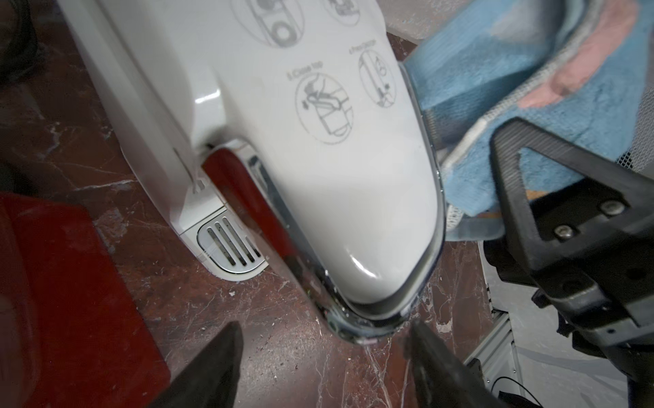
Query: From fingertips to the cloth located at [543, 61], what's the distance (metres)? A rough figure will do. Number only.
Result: 0.15
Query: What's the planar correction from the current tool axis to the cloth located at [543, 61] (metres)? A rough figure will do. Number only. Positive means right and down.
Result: (0.10, -0.09)
